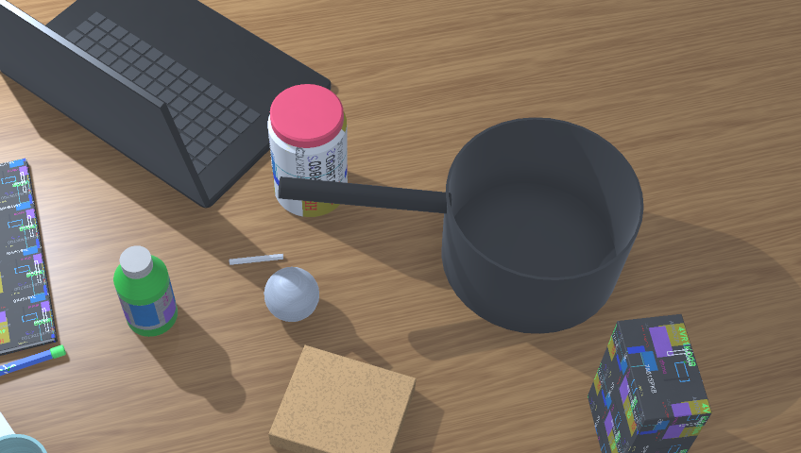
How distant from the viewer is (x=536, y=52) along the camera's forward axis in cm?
142.0

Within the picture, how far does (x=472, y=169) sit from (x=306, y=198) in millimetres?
207

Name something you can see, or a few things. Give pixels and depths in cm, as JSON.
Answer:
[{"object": "laptop", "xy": [172, 63], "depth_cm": 137.4}, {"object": "bottle", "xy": [144, 292], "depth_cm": 112.1}]

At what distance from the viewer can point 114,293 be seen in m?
1.213

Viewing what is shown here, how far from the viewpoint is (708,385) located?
1.178 m

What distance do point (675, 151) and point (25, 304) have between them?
0.744 metres

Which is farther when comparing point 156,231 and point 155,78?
point 155,78

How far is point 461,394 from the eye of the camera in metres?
1.163

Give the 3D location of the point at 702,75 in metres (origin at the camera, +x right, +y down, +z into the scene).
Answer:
(0.369, -0.184, 1.408)

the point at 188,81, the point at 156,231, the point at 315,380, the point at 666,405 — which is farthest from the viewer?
the point at 188,81

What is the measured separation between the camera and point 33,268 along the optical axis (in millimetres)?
1215

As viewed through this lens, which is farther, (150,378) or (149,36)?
(149,36)

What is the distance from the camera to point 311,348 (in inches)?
45.50

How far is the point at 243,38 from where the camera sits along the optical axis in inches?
55.15

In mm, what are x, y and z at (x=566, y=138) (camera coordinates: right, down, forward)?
(177, -94, 1231)

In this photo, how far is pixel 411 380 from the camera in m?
1.140

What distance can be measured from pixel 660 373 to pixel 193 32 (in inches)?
28.42

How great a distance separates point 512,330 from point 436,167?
22.3 cm
